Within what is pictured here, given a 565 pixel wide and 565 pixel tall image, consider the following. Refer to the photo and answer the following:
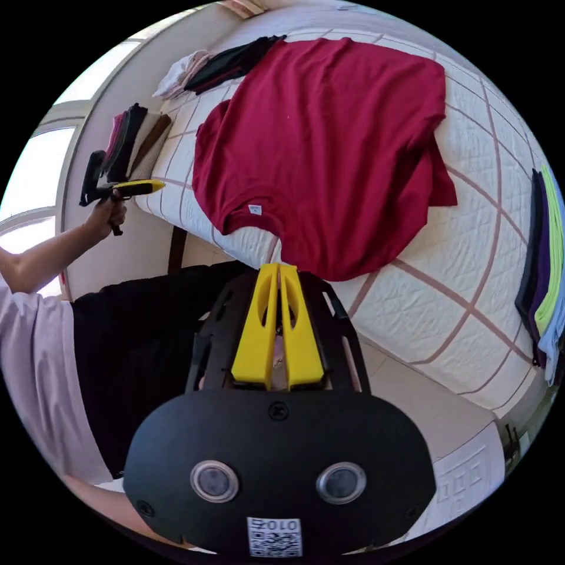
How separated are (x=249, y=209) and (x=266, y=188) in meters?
0.058

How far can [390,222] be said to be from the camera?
0.710 feet

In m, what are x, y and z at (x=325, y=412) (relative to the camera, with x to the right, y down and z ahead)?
(0.014, 0.040, 0.043)

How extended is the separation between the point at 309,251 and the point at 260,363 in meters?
0.260

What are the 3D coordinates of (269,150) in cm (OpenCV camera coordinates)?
(-2.6, -28.9, 27.4)

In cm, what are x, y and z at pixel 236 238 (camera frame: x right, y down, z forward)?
(-10.8, -11.8, 37.0)

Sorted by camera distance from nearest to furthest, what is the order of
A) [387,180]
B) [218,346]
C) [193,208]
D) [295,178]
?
[218,346]
[387,180]
[295,178]
[193,208]

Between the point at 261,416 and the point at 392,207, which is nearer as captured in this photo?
the point at 261,416

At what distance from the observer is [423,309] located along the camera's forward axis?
0.733 feet

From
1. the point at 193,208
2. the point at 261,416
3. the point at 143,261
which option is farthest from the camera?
the point at 143,261

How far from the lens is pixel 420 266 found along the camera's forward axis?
0.215 metres

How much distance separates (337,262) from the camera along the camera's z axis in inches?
10.55

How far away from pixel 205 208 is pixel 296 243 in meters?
0.264

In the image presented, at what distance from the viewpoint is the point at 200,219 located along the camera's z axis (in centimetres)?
40.7

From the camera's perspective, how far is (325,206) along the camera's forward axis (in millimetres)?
259

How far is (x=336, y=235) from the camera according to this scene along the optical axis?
259mm

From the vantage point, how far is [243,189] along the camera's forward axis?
317mm

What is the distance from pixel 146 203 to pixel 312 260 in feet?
2.844

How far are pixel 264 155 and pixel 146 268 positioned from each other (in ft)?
5.196

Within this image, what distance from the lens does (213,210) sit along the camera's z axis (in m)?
0.367

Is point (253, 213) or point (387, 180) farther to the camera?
point (253, 213)

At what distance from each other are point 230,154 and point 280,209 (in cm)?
20.8

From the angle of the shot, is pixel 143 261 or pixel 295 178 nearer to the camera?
pixel 295 178
